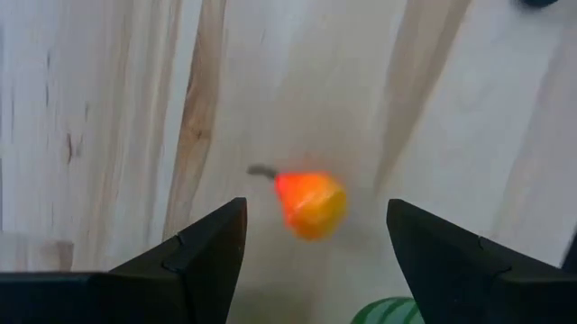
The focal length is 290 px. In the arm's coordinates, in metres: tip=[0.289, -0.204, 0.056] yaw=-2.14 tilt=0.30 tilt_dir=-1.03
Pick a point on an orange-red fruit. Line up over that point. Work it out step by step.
Orange-red fruit: at (310, 202)
Where the gripper would land: (308, 205)
Error right in the picture ≈ 0.001 m
Error up in the picture ≈ 0.002 m
Picture right, in the arm's axes = (cos(yaw), sin(yaw)) = (cos(-2.14), sin(-2.14)) = (-0.539, -0.842)
Picture up, in the arm's axes = (-sin(yaw), cos(yaw)) = (0.842, -0.539)
Move = error right · picture right + error up · picture up = 0.001 · (-0.539, -0.842) + 0.002 · (0.842, -0.539) = (0.001, -0.002) m
New position = tip + move = (0.289, -0.204) + (0.001, -0.002) = (0.290, -0.206) m
Length of the move = √(0.001² + (-0.002)²) = 0.002 m
Lined up before moving (within 0.02 m)? 0.002 < 0.02, so yes
